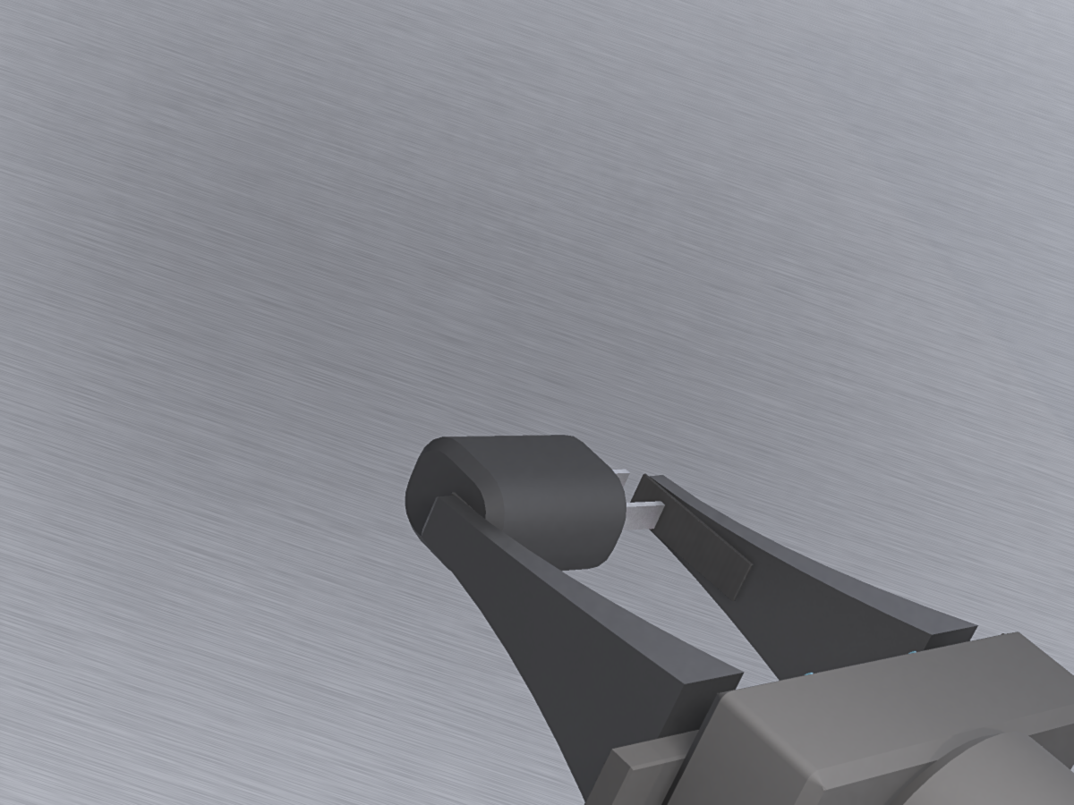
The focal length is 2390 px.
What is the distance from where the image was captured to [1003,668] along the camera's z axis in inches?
18.45

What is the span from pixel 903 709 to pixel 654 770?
5.0 centimetres

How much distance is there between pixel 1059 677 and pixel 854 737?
73 mm

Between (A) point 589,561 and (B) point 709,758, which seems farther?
(A) point 589,561

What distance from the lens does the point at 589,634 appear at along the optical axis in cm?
44.7

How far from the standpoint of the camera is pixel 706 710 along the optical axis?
17.13 inches

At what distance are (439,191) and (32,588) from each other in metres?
0.434

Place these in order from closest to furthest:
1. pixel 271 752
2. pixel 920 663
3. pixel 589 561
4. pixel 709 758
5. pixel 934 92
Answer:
pixel 709 758 < pixel 920 663 < pixel 589 561 < pixel 271 752 < pixel 934 92

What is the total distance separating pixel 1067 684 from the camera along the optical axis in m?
0.473

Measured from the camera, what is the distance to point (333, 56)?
1.433 m

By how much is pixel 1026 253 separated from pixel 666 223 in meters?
0.253

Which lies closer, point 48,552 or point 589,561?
point 589,561

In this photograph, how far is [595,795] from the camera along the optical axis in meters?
0.422

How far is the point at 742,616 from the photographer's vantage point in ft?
1.686

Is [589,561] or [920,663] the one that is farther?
[589,561]

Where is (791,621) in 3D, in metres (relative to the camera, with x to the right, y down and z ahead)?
(0.054, 0.046, 0.505)

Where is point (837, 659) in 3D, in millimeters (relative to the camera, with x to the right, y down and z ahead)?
(63, 54, 497)

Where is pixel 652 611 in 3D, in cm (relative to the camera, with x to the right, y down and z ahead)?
(5.3, 9.6, 109.5)

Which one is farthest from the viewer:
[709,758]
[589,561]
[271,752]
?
[271,752]

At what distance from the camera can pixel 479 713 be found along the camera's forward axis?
39.60 inches

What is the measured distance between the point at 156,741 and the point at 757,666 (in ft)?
0.953

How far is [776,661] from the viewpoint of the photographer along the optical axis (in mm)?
508

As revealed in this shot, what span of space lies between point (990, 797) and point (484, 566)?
4.35 inches
